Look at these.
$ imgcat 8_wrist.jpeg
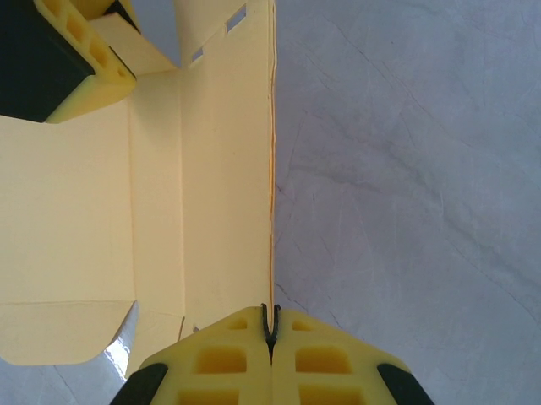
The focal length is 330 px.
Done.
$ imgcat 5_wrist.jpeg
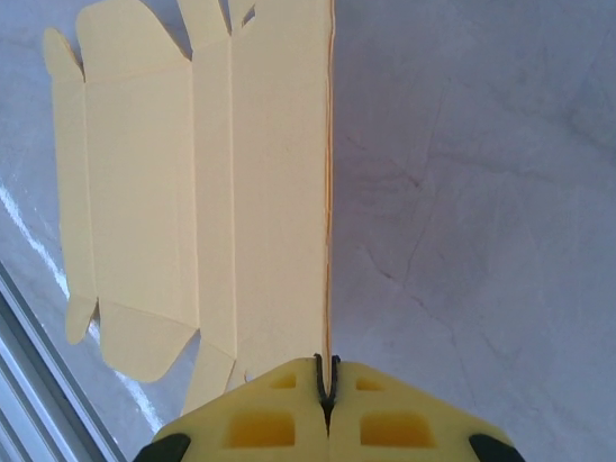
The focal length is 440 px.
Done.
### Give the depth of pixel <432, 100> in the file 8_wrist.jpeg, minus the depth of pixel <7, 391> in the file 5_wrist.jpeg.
-4.2 inches

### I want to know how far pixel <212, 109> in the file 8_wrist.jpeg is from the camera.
~5.8 inches

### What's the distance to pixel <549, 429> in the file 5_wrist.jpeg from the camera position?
~9.3 inches

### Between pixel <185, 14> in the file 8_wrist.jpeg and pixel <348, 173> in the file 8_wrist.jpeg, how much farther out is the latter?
~2.7 inches

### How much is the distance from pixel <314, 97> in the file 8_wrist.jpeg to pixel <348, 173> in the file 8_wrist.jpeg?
~2.3 inches

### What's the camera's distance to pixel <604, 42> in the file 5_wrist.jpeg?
~8.1 inches

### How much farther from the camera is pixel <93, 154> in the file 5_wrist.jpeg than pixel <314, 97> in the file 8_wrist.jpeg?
1.6 inches

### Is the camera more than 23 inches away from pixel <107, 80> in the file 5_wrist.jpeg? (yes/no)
No

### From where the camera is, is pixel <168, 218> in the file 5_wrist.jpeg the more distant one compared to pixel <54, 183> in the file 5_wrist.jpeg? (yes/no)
No

